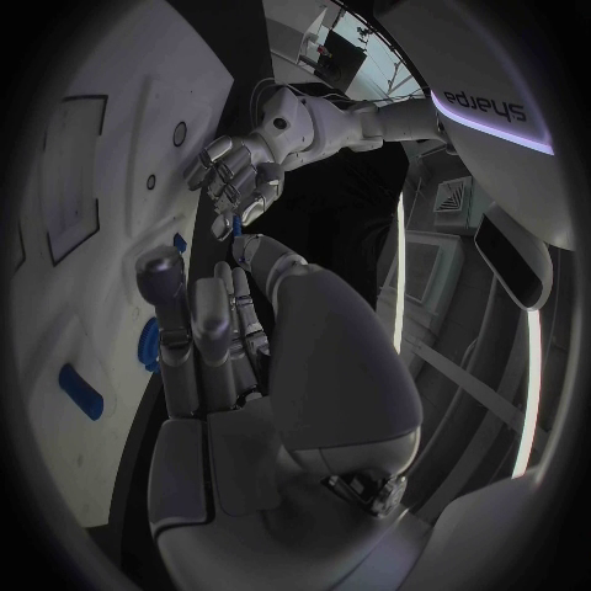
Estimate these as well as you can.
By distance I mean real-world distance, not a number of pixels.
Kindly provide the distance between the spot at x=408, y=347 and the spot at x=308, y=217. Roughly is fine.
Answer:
Roughly 189 cm.
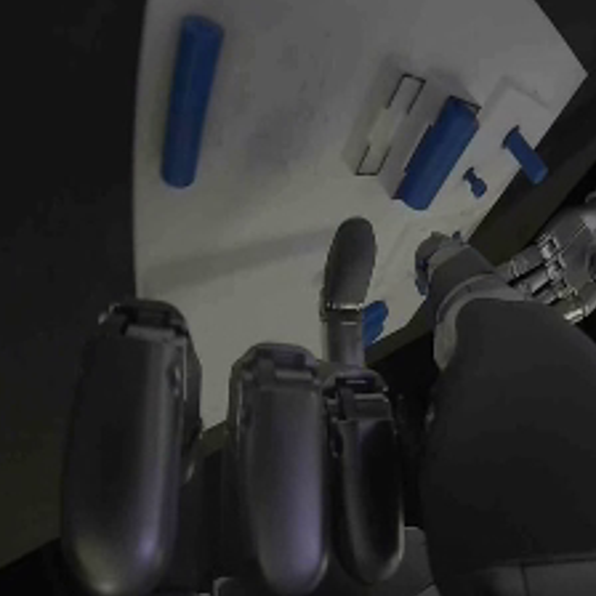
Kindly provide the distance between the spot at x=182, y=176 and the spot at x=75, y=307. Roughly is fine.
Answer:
Roughly 8 cm.
